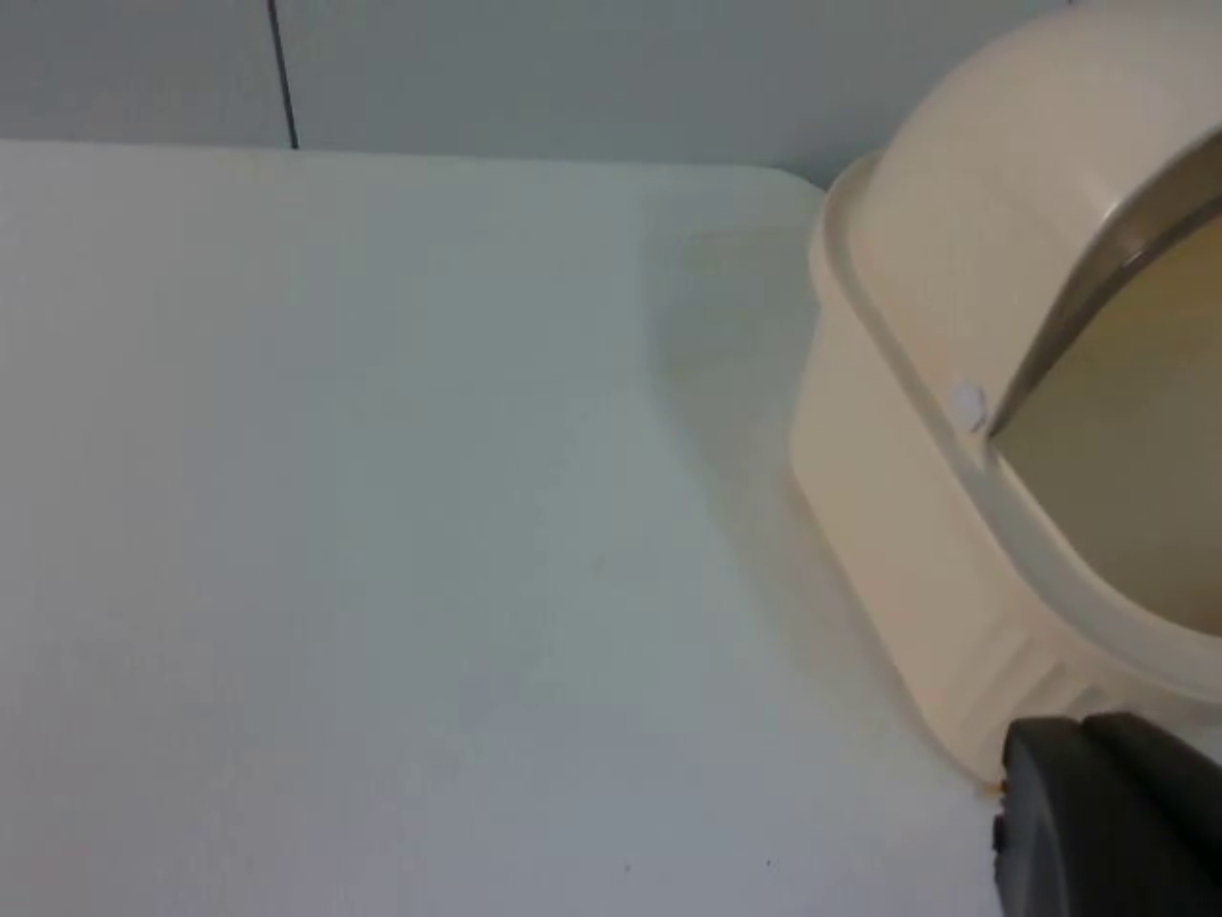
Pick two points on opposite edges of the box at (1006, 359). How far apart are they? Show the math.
True size ~ 24.1 cm
Endpoints: (1006, 37), (1006, 730)
Size in the image = 730 - 37 = 693 px
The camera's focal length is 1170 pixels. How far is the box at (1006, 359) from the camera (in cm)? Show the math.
Depth = focal length * true size / size in the image = 1170 * 24.1 / 693 = 40.7 cm
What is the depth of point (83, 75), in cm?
60.4
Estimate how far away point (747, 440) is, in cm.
56.5
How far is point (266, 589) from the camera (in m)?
0.492
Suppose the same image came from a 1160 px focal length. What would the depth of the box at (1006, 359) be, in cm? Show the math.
Depth = focal length * true size / size in the image = 1160 * 24.1 / 693 = 40.3 cm
